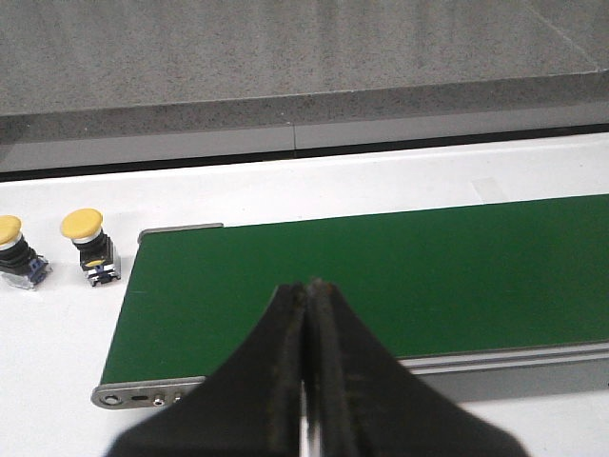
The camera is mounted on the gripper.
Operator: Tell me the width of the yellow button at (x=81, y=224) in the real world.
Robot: roughly 36 mm
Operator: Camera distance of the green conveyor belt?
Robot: roughly 375 mm
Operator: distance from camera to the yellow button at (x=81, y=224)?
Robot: roughly 441 mm
